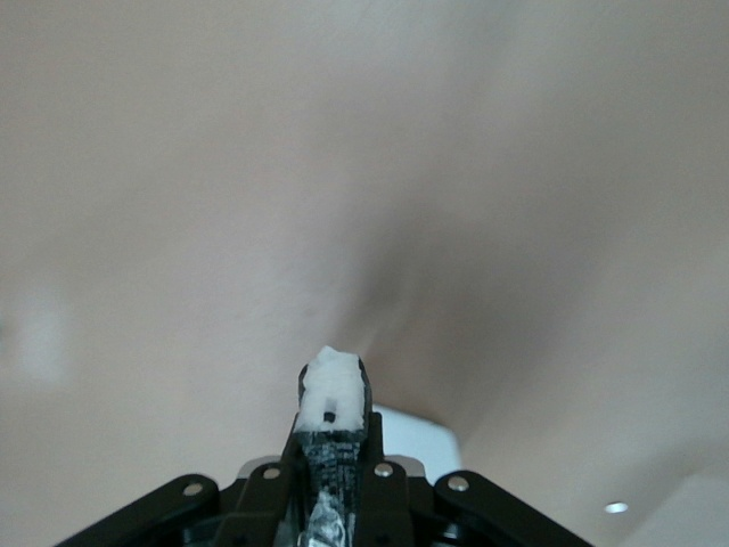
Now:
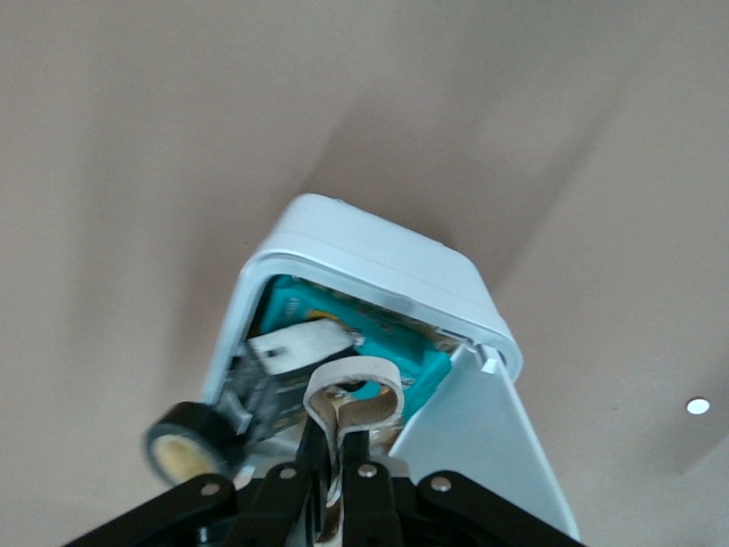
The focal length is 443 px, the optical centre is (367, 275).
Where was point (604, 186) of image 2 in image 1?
[530, 390]
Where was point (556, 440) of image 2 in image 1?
hidden
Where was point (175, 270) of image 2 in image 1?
[266, 435]
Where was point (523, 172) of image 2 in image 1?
[479, 385]
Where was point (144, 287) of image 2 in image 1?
[245, 444]
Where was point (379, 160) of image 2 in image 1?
[392, 380]
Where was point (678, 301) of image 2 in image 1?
[588, 448]
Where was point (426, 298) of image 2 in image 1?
hidden
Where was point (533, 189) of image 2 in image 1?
[487, 393]
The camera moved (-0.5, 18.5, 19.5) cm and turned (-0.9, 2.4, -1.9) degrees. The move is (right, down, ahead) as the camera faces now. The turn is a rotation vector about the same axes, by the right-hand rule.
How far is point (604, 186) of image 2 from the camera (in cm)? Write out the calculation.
In image 1: (530, 390)
Lens distortion: small
Corrected for the turn = (530, 390) rotated by (0.9, -2.4, 1.9) degrees = (505, 386)
Shift in y = 386 - 186 = 200 px
Pixels from centre = 386 - 275 = 111 px
Depth = (focal length × move down - pixels from centre × move ahead) / shift = (443 × 18.5 - 111 × 19.5) / 200 = (8195.5 - 2164.5) / 200 = 6031 / 200 = 30.2 cm
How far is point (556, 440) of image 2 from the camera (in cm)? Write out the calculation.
In image 1: hidden, so can't triangulate
Depth ≈ 40.8 cm
